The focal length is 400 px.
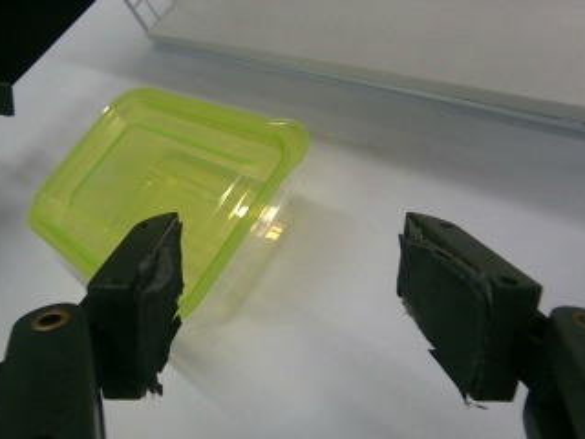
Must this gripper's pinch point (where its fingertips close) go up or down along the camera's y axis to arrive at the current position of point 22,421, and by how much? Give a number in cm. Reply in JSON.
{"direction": "down", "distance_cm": 1.8}

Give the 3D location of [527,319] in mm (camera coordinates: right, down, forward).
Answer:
(40, 17, 72)

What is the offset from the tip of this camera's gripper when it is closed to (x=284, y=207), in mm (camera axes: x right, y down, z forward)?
(-4, -13, 118)

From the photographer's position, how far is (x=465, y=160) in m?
0.21

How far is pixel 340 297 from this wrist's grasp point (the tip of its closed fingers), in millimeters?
90

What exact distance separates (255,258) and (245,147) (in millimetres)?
62

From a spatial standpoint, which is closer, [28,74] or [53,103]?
[53,103]

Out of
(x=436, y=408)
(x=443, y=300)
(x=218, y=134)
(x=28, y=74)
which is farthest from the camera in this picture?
(x=28, y=74)

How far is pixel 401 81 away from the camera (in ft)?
0.76

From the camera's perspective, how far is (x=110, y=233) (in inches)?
8.43

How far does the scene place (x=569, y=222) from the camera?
17.8 centimetres

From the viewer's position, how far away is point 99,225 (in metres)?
0.22

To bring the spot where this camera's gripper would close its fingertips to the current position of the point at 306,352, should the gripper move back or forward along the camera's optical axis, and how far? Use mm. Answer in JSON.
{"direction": "forward", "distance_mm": 74}

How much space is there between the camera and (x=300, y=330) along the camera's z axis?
192 mm

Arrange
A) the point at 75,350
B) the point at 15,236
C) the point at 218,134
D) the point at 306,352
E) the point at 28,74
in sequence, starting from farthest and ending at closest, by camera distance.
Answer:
the point at 28,74, the point at 15,236, the point at 218,134, the point at 306,352, the point at 75,350

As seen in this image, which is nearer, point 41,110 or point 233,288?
point 233,288

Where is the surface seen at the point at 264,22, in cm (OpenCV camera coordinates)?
(-2.2, -14.7, 29.6)

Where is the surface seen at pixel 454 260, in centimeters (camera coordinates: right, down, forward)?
(3.1, 0.8, 8.1)

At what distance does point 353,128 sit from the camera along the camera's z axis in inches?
9.49

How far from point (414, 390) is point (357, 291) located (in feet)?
0.16

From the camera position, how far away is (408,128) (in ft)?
0.75

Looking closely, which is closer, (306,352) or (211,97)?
(306,352)

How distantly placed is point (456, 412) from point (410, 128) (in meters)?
0.14

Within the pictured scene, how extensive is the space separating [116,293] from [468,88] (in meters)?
0.20

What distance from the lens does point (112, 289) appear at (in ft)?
0.22

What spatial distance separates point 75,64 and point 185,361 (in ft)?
1.18

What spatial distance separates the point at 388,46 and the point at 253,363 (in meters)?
0.20
